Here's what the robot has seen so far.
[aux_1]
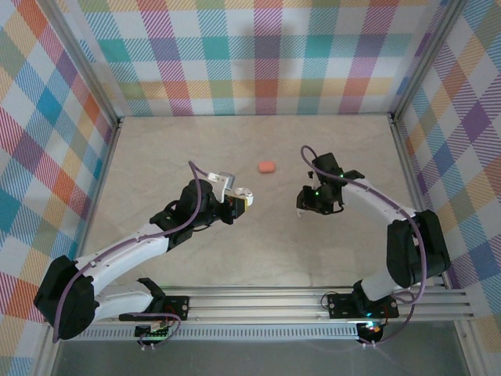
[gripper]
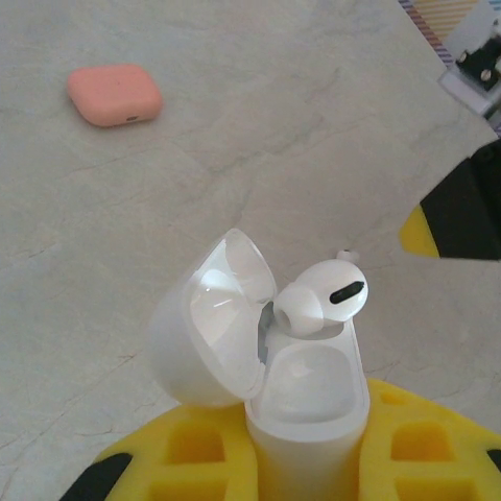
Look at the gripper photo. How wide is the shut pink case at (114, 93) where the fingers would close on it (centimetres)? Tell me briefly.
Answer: About 6.1 cm across.
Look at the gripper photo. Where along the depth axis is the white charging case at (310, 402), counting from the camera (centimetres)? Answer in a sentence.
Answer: It's about 6.8 cm away.
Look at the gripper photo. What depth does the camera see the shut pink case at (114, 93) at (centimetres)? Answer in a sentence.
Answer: I'd say 28.4 cm.
